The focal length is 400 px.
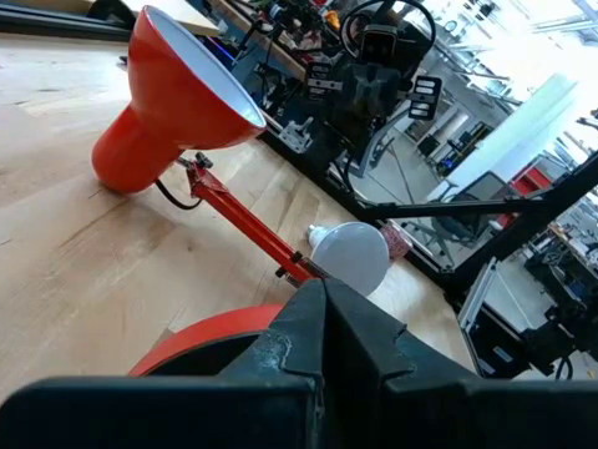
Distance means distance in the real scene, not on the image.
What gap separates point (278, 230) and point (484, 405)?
47.0 centimetres

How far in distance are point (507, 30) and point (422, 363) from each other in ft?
18.206

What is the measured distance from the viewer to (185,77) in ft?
0.823

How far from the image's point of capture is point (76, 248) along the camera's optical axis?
0.893 feet

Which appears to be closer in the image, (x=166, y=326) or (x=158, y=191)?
(x=166, y=326)

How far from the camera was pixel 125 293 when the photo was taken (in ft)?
0.893

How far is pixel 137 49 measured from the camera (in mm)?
261

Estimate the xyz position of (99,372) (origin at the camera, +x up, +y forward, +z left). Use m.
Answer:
(-0.082, 0.220, 0.111)

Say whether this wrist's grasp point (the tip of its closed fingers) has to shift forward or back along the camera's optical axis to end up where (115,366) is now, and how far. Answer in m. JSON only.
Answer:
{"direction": "forward", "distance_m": 0.120}

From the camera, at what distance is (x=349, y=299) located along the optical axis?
9.0cm

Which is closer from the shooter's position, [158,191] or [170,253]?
[170,253]

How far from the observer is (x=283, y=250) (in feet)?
1.201

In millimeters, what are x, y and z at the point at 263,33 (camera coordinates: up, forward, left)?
(982, 2071, 184)

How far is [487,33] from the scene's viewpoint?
468.2cm

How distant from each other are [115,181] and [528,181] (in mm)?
5208

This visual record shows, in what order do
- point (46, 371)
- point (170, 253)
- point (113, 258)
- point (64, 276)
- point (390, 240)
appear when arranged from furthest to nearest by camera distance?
point (390, 240) > point (170, 253) > point (113, 258) > point (64, 276) > point (46, 371)

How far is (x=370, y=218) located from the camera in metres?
0.758

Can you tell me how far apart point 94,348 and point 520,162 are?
4918 millimetres

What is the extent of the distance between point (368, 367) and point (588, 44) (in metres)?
5.607

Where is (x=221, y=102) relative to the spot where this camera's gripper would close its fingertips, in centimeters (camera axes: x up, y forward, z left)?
(9.8, 14.9, 5.8)

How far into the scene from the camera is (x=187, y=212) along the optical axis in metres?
0.397

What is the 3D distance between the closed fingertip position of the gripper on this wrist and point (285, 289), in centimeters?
30.7

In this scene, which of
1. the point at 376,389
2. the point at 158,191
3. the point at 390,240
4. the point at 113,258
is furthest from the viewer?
the point at 390,240

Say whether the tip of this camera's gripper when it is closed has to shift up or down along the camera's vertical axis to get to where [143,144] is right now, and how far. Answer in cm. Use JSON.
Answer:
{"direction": "up", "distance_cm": 8.0}

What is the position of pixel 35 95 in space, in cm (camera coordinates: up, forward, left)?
(12.1, 37.1, 24.7)

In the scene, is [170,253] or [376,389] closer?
[376,389]

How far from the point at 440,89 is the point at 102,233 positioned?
457mm
